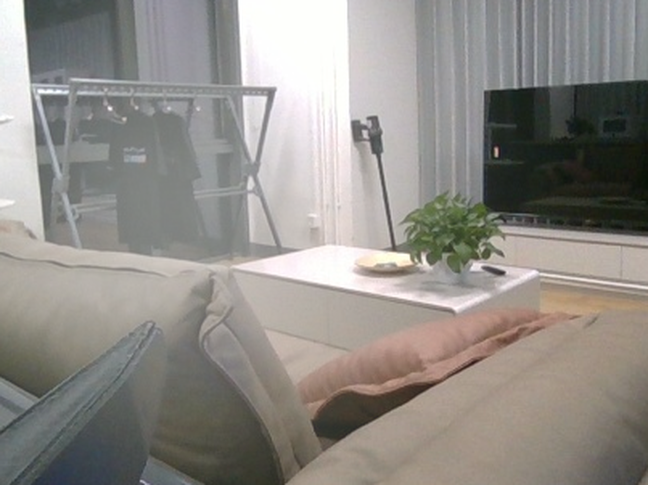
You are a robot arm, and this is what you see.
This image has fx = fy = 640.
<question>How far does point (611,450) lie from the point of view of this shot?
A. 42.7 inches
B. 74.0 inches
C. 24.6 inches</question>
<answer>C</answer>
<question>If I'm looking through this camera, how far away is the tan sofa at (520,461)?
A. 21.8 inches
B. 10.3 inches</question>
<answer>A</answer>
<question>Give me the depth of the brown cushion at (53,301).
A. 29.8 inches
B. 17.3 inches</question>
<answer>A</answer>
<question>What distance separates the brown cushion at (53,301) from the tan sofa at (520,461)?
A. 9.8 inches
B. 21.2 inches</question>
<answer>B</answer>
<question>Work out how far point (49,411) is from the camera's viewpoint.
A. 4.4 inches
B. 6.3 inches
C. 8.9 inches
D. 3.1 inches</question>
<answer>D</answer>
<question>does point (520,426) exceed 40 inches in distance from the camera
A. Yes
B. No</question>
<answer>B</answer>
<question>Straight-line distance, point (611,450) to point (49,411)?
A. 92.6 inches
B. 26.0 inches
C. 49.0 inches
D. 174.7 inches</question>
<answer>B</answer>
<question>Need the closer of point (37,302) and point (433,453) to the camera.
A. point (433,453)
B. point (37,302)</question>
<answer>A</answer>
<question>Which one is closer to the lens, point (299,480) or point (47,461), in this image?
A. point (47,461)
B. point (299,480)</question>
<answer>A</answer>
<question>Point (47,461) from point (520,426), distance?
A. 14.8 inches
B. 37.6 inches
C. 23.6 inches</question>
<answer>C</answer>
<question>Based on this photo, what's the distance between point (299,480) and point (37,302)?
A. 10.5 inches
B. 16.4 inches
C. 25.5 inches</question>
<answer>B</answer>
